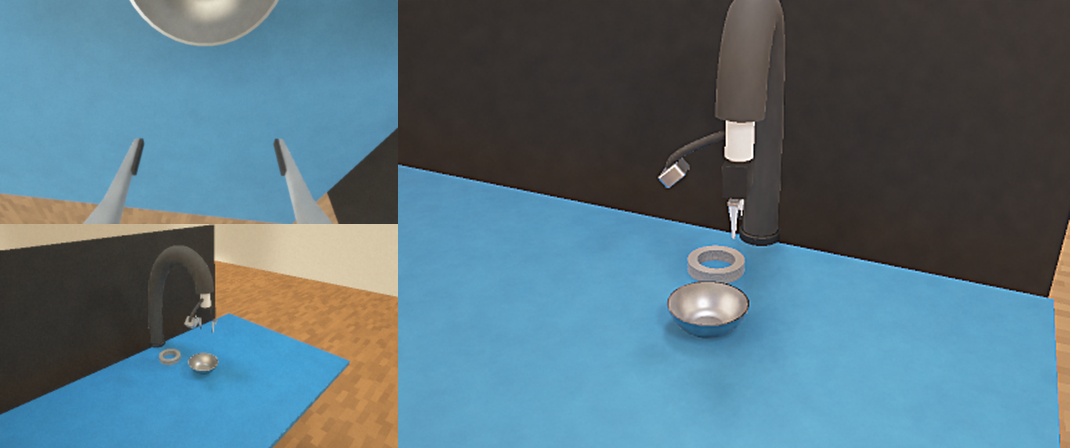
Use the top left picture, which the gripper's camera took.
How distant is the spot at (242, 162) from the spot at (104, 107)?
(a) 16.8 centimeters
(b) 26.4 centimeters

(b)

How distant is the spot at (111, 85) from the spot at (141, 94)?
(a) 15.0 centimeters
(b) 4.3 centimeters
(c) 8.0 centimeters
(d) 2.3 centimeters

(b)

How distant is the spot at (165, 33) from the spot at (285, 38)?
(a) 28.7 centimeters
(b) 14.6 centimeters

(b)

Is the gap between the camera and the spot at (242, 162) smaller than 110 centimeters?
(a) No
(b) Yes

(b)

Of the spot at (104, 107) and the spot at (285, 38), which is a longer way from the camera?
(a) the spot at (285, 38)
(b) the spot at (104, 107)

(b)

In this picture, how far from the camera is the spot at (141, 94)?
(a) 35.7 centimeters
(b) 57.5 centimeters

(a)

